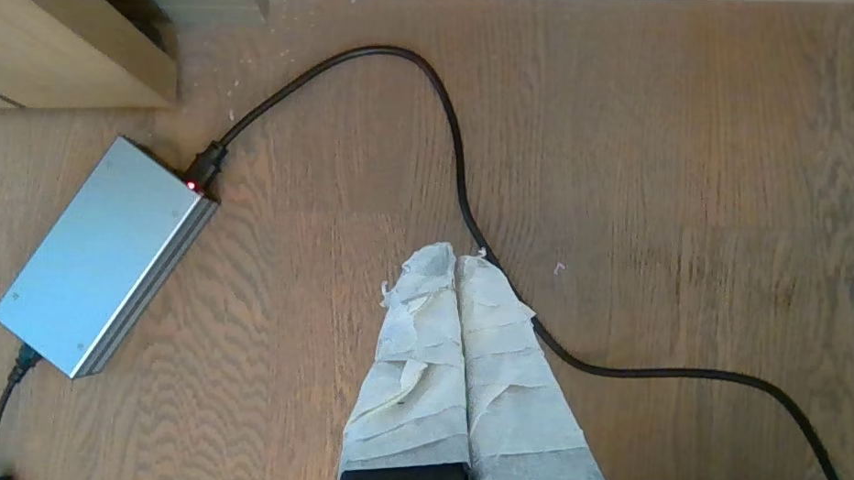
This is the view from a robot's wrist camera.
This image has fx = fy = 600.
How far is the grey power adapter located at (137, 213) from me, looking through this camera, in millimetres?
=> ~532 mm
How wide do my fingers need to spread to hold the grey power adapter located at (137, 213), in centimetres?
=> ~10.8 cm
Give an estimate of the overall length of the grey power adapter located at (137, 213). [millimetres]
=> ~205 mm
